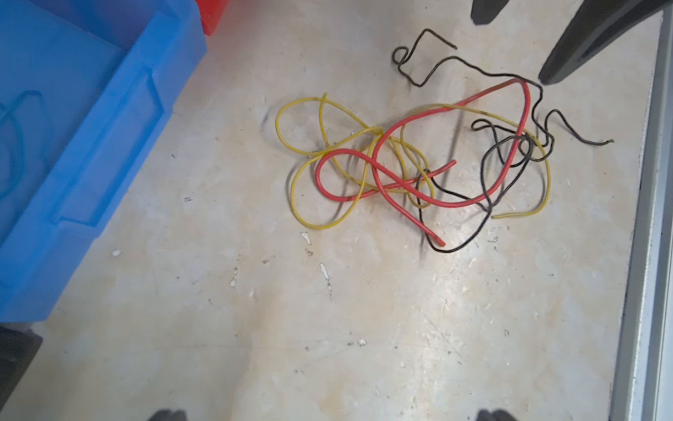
The spot at pixel (229, 355) lies at roughly 0.194 meters from the camera.
The depth of the spot at pixel (493, 12) is 0.194 meters.
Of the spot at pixel (468, 314) and the spot at pixel (61, 173), the one in front from the camera's view is the spot at pixel (61, 173).
The camera sees the spot at pixel (440, 63) at a depth of 0.260 meters.
The distance from the spot at pixel (61, 173) to the spot at pixel (493, 12) is 0.213 meters.
